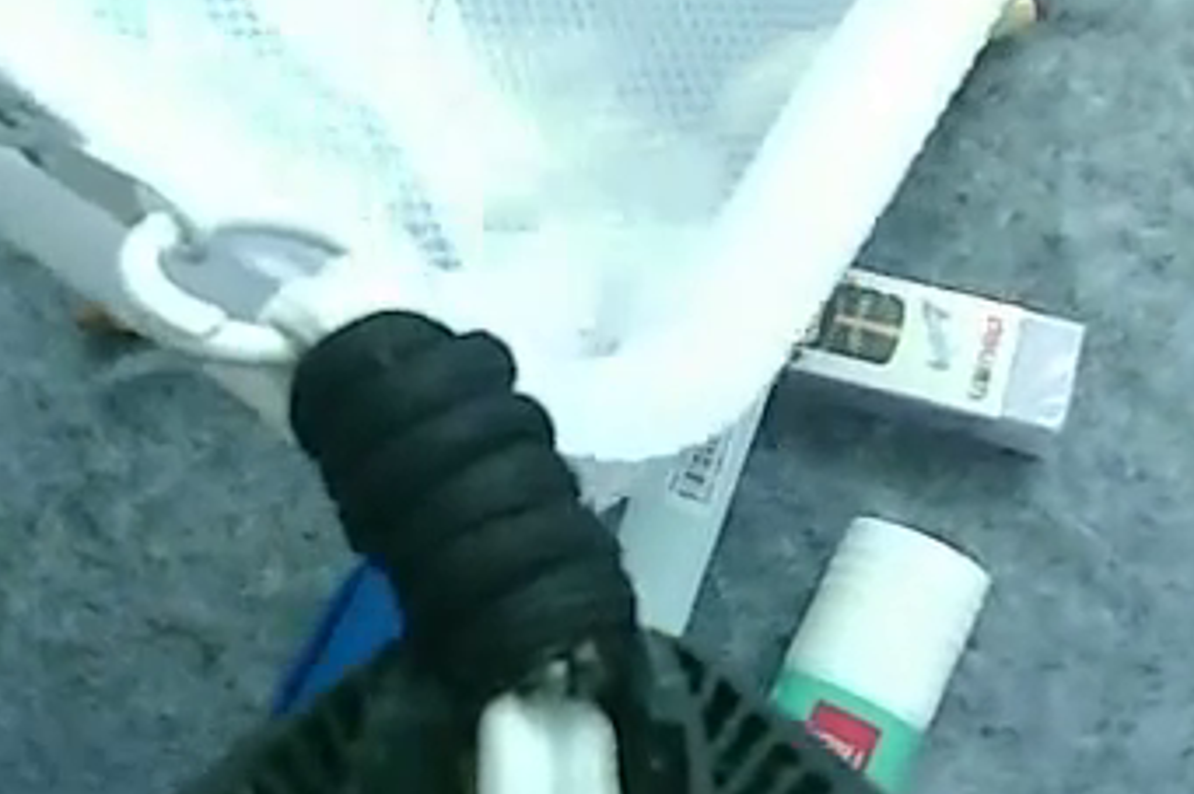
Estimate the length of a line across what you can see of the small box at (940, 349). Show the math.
Real size ≈ 1.7 cm
Edge pixels: (920, 412), (960, 292)
Size in pixels = √((960 - 920)² + (412 - 292)²) = 126 px
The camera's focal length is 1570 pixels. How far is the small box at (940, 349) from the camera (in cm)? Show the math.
Distance = focal length × real size / size in pixels = 1570 × 1.7 / 126 = 21.2 cm
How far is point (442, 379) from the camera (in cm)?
11.7
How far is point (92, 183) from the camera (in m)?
0.13
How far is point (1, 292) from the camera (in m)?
0.23
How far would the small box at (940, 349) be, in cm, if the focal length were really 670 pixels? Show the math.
Distance = focal length × real size / size in pixels = 670 × 1.7 / 126 = 9.0 cm
